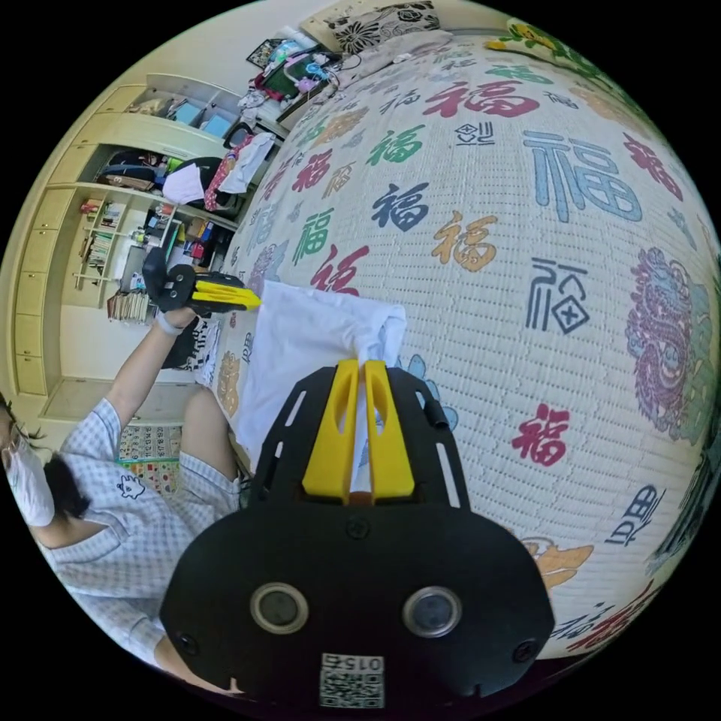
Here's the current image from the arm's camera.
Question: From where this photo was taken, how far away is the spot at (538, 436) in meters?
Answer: 0.131m

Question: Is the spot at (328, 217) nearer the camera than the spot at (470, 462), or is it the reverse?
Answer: The spot at (470, 462)

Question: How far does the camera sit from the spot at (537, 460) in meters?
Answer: 0.129m

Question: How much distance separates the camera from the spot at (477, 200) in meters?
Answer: 0.167m

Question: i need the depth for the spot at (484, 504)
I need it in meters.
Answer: 0.151m

